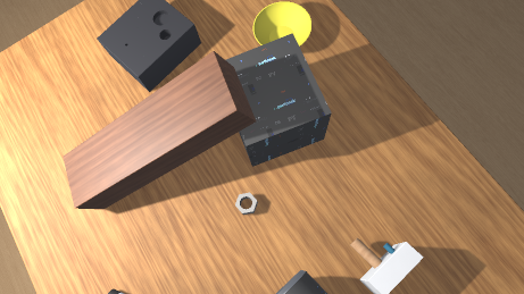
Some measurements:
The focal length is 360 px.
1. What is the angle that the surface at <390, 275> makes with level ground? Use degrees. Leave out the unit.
0
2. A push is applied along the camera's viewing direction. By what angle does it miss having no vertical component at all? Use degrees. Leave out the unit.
70
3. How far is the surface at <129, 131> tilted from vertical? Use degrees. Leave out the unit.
69
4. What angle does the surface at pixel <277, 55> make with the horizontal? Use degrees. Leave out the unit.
0
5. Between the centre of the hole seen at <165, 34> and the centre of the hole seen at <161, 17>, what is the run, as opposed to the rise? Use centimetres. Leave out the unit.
3
